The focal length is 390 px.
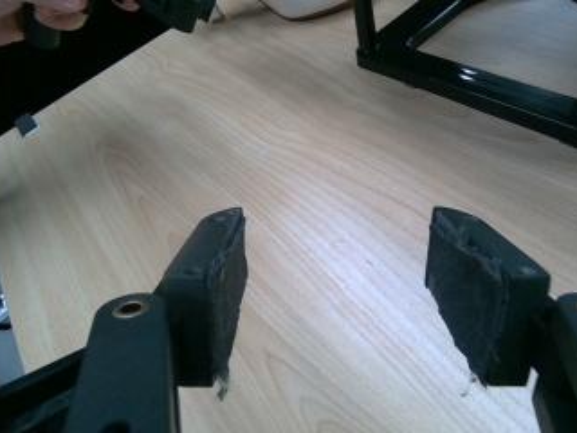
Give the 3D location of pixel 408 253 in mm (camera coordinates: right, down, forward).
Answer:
(73, 22, 234)

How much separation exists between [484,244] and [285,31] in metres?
0.42

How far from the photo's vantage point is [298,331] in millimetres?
226

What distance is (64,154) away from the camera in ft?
1.37

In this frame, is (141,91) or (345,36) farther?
(141,91)

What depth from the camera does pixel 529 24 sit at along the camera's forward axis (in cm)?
32.9

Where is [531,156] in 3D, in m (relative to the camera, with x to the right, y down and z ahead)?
(0.160, -0.040, 0.250)

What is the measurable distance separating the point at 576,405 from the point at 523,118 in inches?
9.94

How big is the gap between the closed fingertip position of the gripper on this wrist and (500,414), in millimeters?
132

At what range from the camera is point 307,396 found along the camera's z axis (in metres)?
0.20

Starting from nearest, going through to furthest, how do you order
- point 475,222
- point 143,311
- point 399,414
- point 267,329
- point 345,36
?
point 143,311 → point 475,222 → point 399,414 → point 267,329 → point 345,36

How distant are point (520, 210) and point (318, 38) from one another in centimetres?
28.1

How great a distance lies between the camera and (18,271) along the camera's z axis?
12.91 inches

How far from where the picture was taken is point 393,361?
0.20 m

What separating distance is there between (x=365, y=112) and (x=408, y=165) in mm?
71

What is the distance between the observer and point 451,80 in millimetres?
298

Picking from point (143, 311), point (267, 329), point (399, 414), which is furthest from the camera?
point (267, 329)

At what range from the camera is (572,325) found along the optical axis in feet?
0.20

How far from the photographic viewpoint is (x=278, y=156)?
1.049 ft

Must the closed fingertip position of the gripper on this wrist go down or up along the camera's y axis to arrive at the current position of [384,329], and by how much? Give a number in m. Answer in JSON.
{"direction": "down", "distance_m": 0.055}

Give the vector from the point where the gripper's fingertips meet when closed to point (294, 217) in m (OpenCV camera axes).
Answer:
(-0.009, -0.006, 0.165)

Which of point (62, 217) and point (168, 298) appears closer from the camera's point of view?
point (168, 298)

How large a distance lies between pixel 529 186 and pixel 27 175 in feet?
1.49

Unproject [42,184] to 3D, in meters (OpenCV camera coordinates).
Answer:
(-0.241, -0.031, 0.394)

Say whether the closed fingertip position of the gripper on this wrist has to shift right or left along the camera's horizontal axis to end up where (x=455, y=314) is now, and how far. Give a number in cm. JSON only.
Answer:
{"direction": "right", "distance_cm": 2.4}

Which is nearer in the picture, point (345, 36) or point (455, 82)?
point (455, 82)

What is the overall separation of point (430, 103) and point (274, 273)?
183 mm
